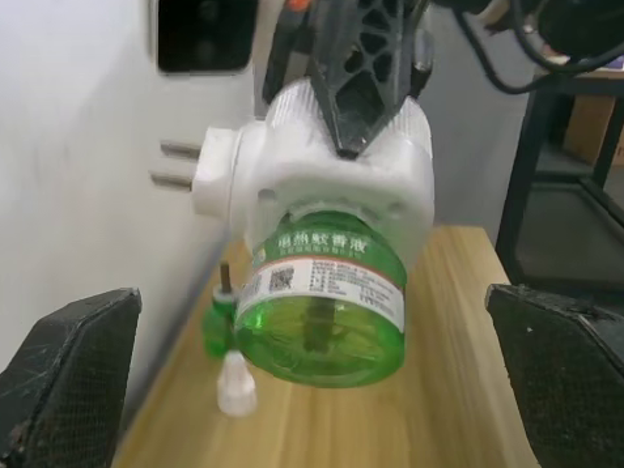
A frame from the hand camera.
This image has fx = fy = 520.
Please report the distance between the lens and the surface at 212,375.
=> 341 mm
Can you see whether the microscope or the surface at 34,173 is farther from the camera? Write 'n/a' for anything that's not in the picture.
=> n/a
The surface at 158,357 is it farther from camera than the small white cap? Answer yes or no. Write 'n/a' for anything that's not in the picture.
=> yes
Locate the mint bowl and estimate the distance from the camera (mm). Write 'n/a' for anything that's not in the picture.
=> n/a
